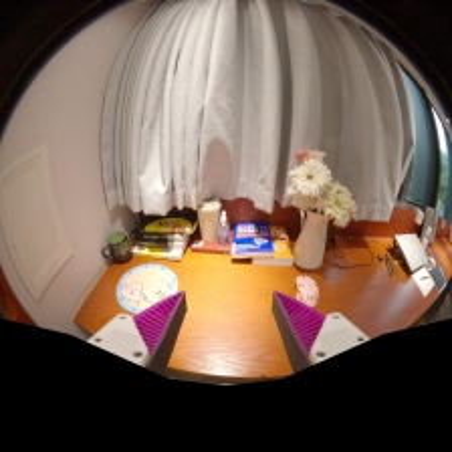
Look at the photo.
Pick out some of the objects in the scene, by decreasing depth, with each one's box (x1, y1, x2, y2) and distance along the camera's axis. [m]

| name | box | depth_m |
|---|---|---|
| blue book | [232, 220, 274, 258] | 0.649 |
| stack of books | [131, 212, 198, 260] | 0.648 |
| black cable | [327, 236, 375, 268] | 0.639 |
| clear plastic bottle | [218, 210, 230, 244] | 0.626 |
| beige tumbler | [198, 198, 222, 242] | 0.618 |
| green mug | [101, 232, 133, 262] | 0.555 |
| white flower vase | [293, 210, 329, 270] | 0.545 |
| round cartoon placemat | [117, 264, 178, 313] | 0.500 |
| white flower | [287, 188, 315, 210] | 0.466 |
| pink computer mouse | [295, 276, 319, 307] | 0.439 |
| white flower | [317, 182, 357, 228] | 0.419 |
| white flower | [289, 159, 331, 198] | 0.418 |

